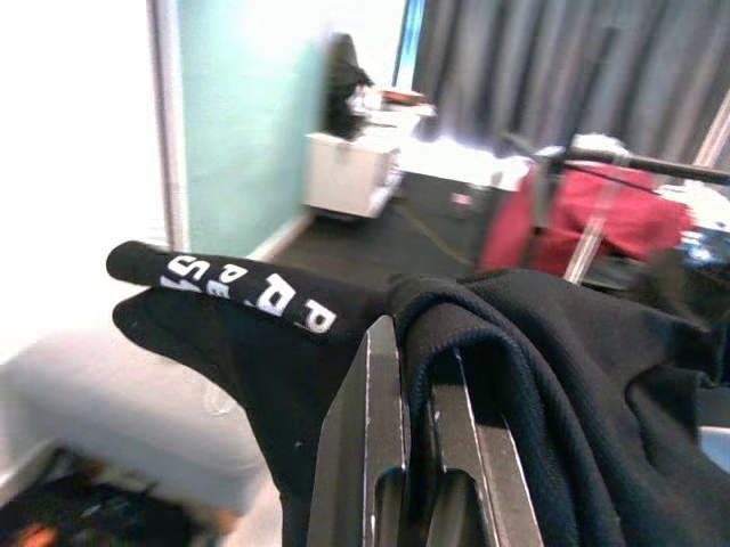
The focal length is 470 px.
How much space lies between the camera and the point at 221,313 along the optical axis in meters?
0.168

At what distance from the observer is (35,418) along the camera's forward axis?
0.791 metres

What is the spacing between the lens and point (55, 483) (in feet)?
2.704

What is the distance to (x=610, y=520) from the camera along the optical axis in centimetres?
7.5

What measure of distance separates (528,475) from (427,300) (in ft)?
0.112

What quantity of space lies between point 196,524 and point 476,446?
92.5cm

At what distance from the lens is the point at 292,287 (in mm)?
156

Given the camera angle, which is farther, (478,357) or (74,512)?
(74,512)

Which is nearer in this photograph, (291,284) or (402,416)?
(402,416)

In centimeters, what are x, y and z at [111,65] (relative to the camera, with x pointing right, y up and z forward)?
(-43.3, 35.3, 77.8)

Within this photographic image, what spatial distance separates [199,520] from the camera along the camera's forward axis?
0.827 m

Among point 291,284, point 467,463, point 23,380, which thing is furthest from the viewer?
point 23,380

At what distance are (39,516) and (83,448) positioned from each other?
0.386 feet

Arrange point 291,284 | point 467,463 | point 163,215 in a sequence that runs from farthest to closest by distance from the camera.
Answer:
point 163,215, point 291,284, point 467,463

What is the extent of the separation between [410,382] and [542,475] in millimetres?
27

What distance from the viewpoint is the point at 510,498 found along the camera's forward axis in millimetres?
60

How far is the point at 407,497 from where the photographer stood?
65 mm

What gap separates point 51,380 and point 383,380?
872 mm

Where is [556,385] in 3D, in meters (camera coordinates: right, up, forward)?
(0.032, -0.019, 0.079)

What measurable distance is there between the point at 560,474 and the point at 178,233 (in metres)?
1.170

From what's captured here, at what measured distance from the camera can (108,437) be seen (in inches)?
31.05

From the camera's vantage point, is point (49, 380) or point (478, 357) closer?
point (478, 357)

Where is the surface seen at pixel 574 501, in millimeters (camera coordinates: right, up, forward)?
(34, -37, 74)
